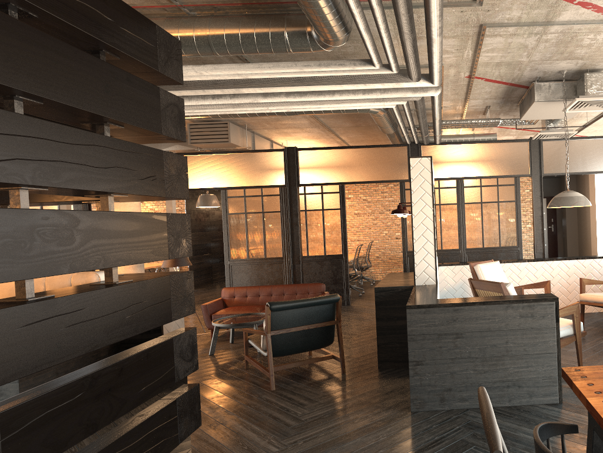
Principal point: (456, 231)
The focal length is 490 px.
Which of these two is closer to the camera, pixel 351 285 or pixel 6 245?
pixel 6 245

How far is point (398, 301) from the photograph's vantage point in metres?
4.93

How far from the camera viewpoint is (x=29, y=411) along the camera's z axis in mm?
1977

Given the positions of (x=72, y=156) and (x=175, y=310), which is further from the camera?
(x=175, y=310)

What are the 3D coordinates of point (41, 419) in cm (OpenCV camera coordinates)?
(-172, 78, 204)

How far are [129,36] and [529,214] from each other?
35.2ft

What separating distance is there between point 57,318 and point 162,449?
3.84 ft

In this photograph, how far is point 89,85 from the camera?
7.88 feet

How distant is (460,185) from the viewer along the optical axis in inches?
353

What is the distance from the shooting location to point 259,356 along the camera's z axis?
564 centimetres

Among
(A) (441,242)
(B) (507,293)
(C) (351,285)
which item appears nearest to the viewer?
(B) (507,293)

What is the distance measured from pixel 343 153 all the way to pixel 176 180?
4.80 metres

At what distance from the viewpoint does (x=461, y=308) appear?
377 centimetres

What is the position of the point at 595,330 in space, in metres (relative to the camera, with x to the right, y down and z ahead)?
(1.74, 1.24, 6.15)

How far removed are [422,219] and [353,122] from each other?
363cm

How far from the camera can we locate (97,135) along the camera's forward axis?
2445 millimetres

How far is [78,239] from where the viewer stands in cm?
229

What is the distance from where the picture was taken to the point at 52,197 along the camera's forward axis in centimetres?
301

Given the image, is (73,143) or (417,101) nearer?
(73,143)

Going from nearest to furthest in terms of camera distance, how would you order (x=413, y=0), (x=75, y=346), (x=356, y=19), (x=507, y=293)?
(x=75, y=346) < (x=356, y=19) < (x=413, y=0) < (x=507, y=293)

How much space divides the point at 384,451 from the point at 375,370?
1782mm

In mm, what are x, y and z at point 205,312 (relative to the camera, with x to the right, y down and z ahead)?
(-3425, 1100, 6674)

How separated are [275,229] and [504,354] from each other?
6369mm
